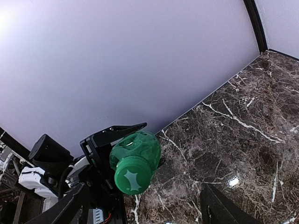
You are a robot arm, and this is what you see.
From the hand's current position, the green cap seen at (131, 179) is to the left.
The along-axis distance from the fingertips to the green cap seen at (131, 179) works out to 0.02 meters.
